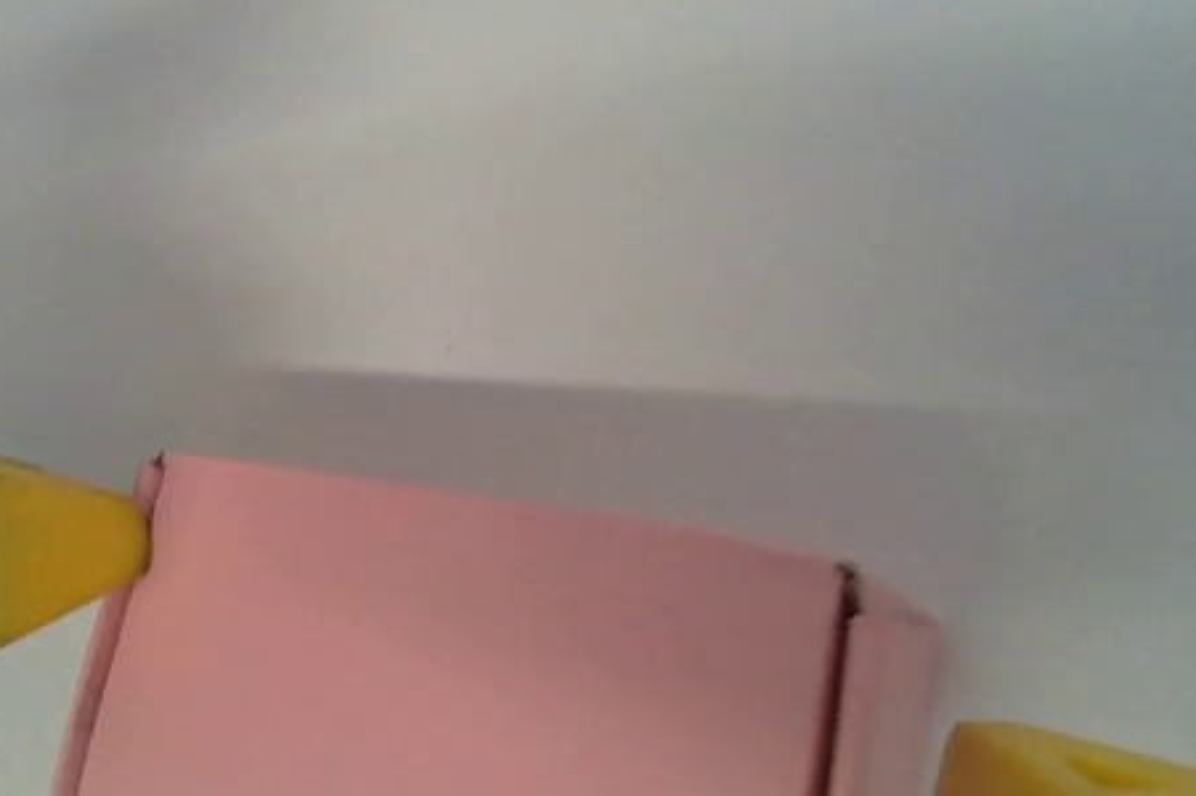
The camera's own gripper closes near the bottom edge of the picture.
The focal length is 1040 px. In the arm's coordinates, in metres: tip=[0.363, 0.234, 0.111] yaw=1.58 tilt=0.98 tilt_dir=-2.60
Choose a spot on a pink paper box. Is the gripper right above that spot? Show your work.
Pink paper box: pixel (425, 749)
Spot straight below the gripper: (714, 754)
Offset right in the image: about -0.046 m
Offset up in the image: about 0.001 m
Image right, in the arm's axes = (cos(yaw), sin(yaw)) = (cos(1.58), sin(1.58)) = (-0.009, 1.000)
Image up, in the arm's axes = (-sin(yaw), cos(yaw)) = (-1.000, -0.009)
Move = offset right * image right + offset up * image up = -0.046 * (-0.009, 1.000) + 0.001 * (-1.000, -0.009) = (-0.001, -0.046) m
Goal = tip + move = (0.363, 0.234) + (-0.001, -0.046) = (0.362, 0.188) m
Distance to move = sqrt((-0.001)^2 + (-0.046)^2) = 0.046 m
Lined up (within 0.02 m)? 0.046 >= 0.02, so no
